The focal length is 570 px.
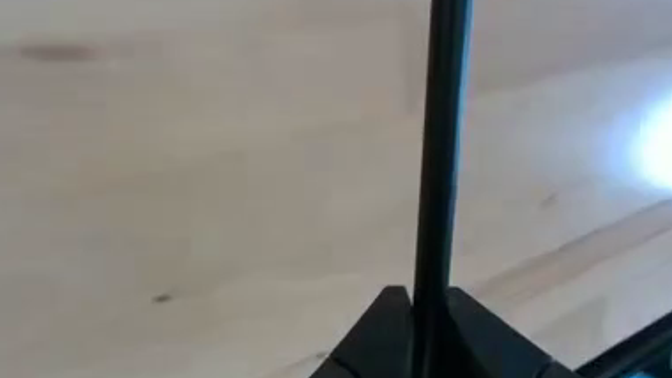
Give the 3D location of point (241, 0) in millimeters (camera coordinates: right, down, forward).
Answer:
(-31, -63, 196)

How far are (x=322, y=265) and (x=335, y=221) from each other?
0.75 inches

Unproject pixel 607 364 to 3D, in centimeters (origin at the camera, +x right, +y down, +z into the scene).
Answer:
(18.1, 11.7, 36.6)

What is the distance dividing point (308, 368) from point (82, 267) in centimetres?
10.3

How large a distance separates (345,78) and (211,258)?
84 millimetres

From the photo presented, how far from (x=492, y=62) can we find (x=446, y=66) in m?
0.18

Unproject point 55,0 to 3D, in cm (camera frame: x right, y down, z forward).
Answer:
(-8.0, -5.4, 17.0)

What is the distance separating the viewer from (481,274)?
284 mm

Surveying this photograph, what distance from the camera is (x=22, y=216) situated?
0.582 feet

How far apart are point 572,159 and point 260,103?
0.18 metres

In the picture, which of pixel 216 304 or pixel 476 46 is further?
pixel 476 46

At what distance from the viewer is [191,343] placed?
0.21 metres

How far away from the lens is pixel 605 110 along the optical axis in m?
0.30

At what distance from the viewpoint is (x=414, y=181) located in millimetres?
249

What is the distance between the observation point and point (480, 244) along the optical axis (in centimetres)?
27.8

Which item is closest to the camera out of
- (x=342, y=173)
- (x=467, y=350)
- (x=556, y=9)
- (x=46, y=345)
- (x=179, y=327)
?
(x=467, y=350)

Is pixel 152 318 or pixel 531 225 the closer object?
pixel 152 318

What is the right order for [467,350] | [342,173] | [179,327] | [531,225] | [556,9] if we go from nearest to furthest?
[467,350] → [179,327] → [342,173] → [556,9] → [531,225]

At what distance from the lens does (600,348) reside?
357mm

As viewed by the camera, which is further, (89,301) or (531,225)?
(531,225)

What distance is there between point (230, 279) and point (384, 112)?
0.09m

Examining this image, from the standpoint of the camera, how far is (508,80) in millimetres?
263

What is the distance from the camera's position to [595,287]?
1.105 feet
